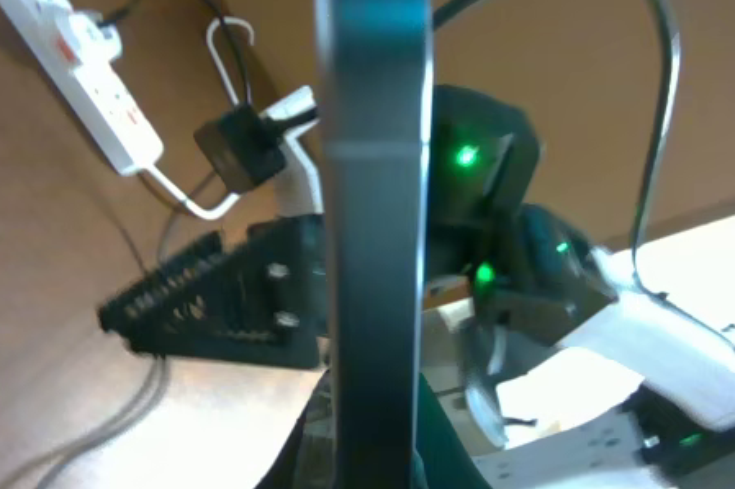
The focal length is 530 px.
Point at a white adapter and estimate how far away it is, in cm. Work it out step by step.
Position in the image: (74, 46)
Opposite edges: (55, 82), (118, 38)
Span in pixels = √((118 − 55)² + (82 − 38)²) = 77 px
Physical span ≈ 7.0 cm
Depth = focal length × physical span ÷ span in pixels = 530 × 7.0 ÷ 77 = 48.2 cm
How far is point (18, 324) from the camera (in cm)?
37.8
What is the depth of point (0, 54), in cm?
45.2
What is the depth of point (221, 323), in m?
0.216
